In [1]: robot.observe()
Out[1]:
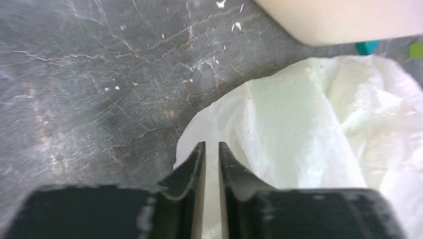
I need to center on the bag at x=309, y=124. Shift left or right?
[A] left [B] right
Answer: B
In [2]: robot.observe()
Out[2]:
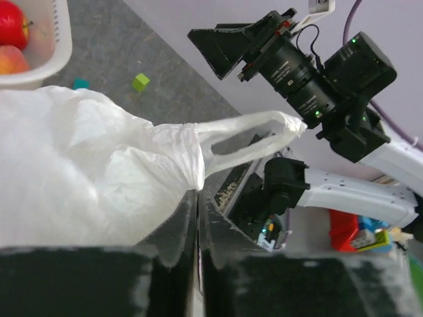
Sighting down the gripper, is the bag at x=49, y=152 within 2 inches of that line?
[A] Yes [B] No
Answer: B
